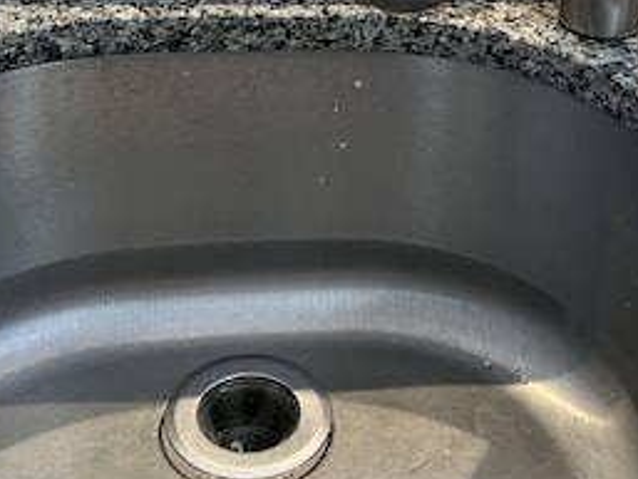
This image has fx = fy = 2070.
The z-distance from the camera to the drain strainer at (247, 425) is 136.7 centimetres.
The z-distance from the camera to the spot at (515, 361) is 138.8 centimetres.
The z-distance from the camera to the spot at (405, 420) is 136.3 centimetres.
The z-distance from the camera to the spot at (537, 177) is 137.2 centimetres.
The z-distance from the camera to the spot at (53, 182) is 138.5 centimetres.
